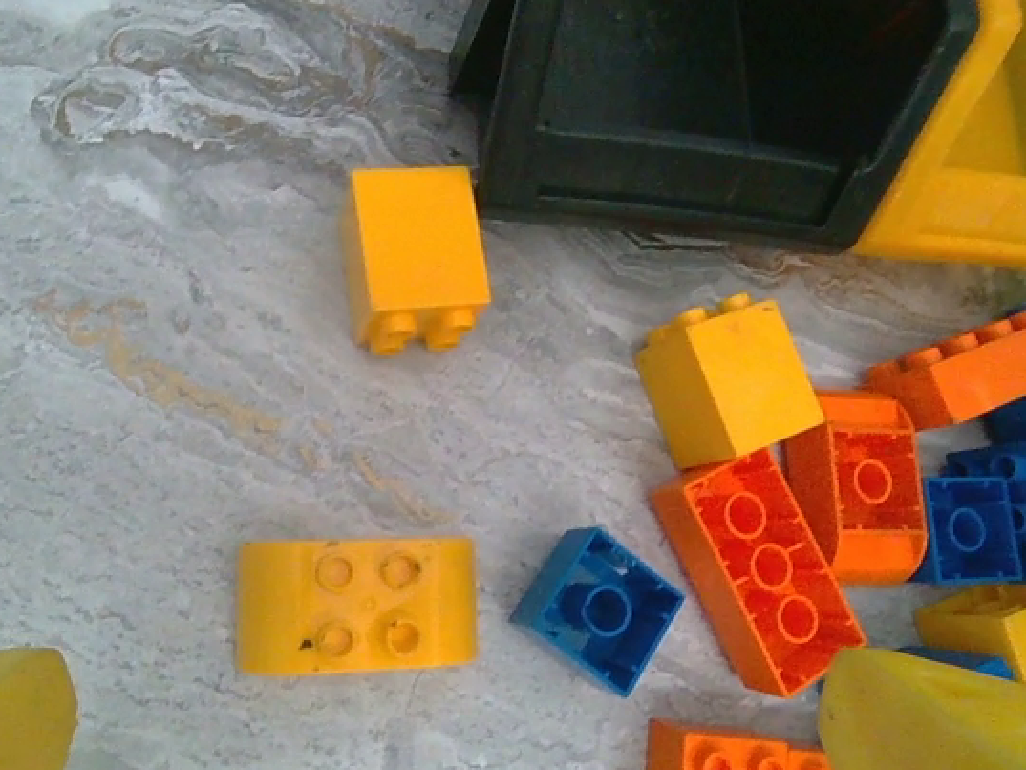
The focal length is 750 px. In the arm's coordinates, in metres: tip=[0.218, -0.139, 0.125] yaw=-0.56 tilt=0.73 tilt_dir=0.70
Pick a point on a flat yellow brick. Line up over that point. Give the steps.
Flat yellow brick: pixel (354, 606)
Spot straight below the gripper: (348, 645)
Offset right in the image ≈ 0.002 m
Offset up in the image ≈ 0.008 m
Image right, in the arm's axes = (cos(yaw), sin(yaw)) = (cos(-0.56), sin(-0.56)) = (0.847, -0.531)
Image up, in the arm's axes = (-sin(yaw), cos(yaw)) = (0.531, 0.847)
Move = offset right × image right + offset up × image up = 0.002 × (0.847, -0.531) + 0.008 × (0.531, 0.847) = (0.006, 0.006) m
Target = tip + move = (0.218, -0.139) + (0.006, 0.006) = (0.224, -0.133) m
Distance to move = √(0.006² + 0.006²) = 0.008 m
Already lined up (within 0.02 m)? 0.008 < 0.02, so yes
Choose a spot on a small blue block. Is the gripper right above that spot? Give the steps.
Small blue block: pixel (598, 610)
Spot straight below the gripper: (348, 645)
Offset right in the image ≈ 0.068 m
Offset up in the image ≈ 0.008 m
Image right, in the arm's axes = (cos(yaw), sin(yaw)) = (cos(-0.56), sin(-0.56)) = (0.847, -0.531)
Image up, in the arm's axes = (-sin(yaw), cos(yaw)) = (0.531, 0.847)
Move = offset right × image right + offset up × image up = 0.068 × (0.847, -0.531) + 0.008 × (0.531, 0.847) = (0.062, -0.029) m
Target = tip + move = (0.218, -0.139) + (0.062, -0.029) = (0.280, -0.168) m
Distance to move = √(0.062² + (-0.029)²) = 0.068 m
Lined up (within 0.02 m)? 0.068 ≥ 0.02, so no
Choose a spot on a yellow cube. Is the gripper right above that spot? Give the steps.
Yellow cube: pixel (417, 258)
Spot straight below the gripper: (348, 645)
Offset right in the image ≈ 0.014 m
Offset up in the image ≈ 0.094 m
Image right, in the arm's axes = (cos(yaw), sin(yaw)) = (cos(-0.56), sin(-0.56)) = (0.847, -0.531)
Image up, in the arm's axes = (-sin(yaw), cos(yaw)) = (0.531, 0.847)
Move = offset right × image right + offset up × image up = 0.014 × (0.847, -0.531) + 0.094 × (0.531, 0.847) = (0.062, 0.072) m
Target = tip + move = (0.218, -0.139) + (0.062, 0.072) = (0.280, -0.067) m
Distance to move = √(0.062² + 0.072²) = 0.095 m
Lined up (within 0.02 m)? 0.095 ≥ 0.02, so no
